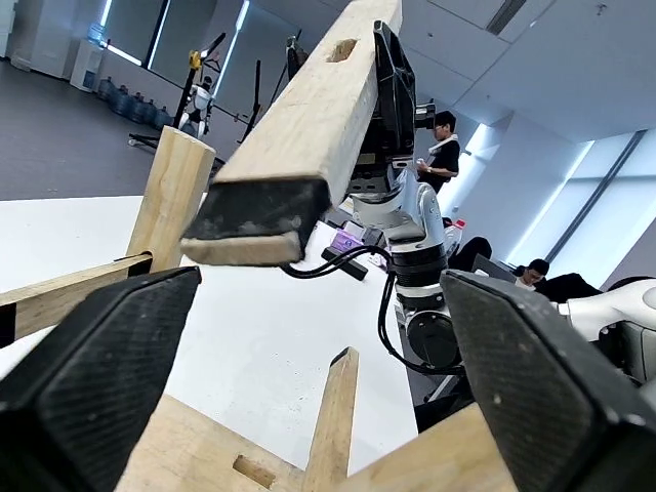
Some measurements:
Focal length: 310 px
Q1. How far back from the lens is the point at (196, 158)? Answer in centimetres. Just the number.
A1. 24.1

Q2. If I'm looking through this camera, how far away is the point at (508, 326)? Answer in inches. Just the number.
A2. 2.5

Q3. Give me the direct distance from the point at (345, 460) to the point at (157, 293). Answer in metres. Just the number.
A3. 0.185

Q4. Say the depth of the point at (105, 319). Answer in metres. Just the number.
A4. 0.061

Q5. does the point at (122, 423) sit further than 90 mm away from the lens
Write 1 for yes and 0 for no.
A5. 0

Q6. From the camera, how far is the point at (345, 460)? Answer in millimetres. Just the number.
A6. 204

